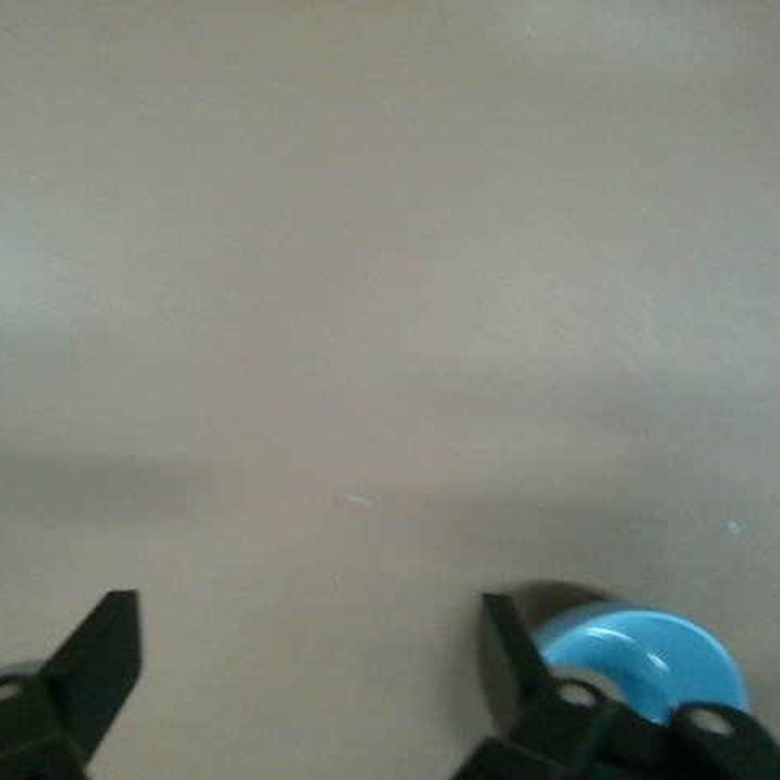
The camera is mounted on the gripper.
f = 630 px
Prompt: Report the distance the blue bowl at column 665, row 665 lies ahead of the fingertips along the gripper's heading. Roughly is fine. Tell me briefly.
Response: Roughly 0.17 m ahead of the tips.

Prompt: lateral offset of the blue bowl from the gripper fingers? Roughly is fine. Tell me briefly.
Response: Something like 0.19 m to the right.

Prompt: Compute the up-down displacement of the blue bowl from the gripper's pointing axis in the tool frame. Roughly is fine. Tell me briefly.
Response: Target offset 0.10 m down.

